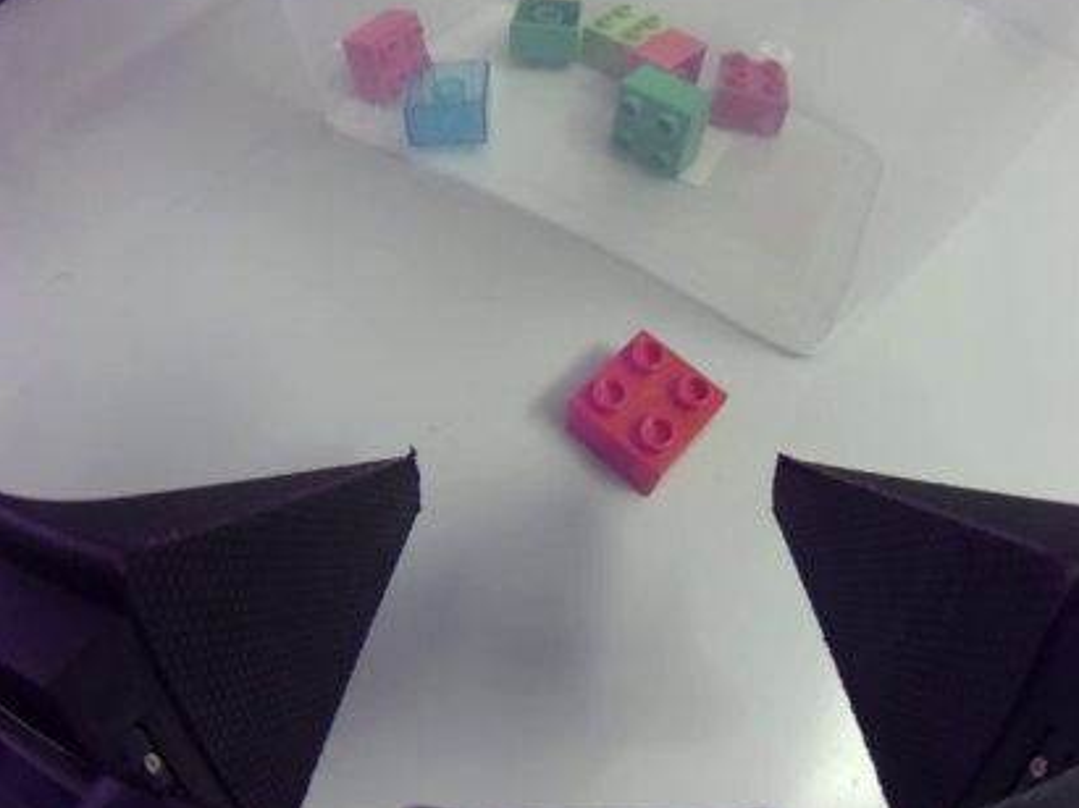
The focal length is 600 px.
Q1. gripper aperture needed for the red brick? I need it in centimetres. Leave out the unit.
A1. 3.1

